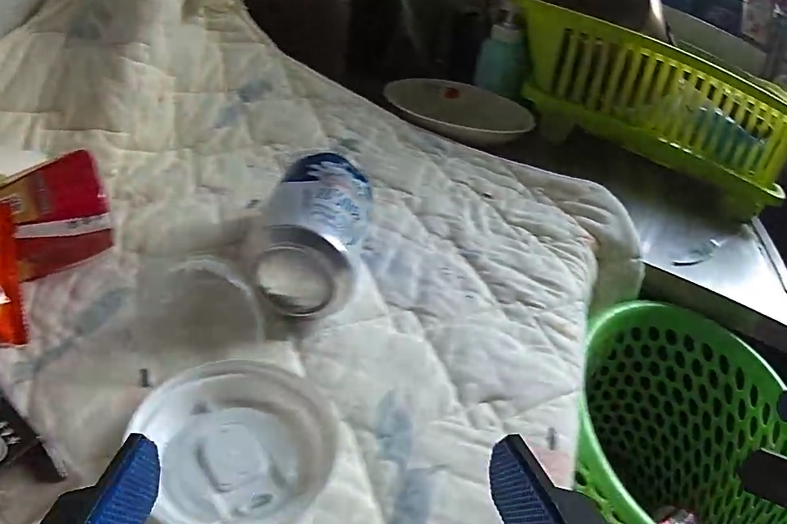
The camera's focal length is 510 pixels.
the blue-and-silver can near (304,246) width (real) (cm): 6
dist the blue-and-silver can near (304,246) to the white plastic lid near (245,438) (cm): 10
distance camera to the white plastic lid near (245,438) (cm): 23
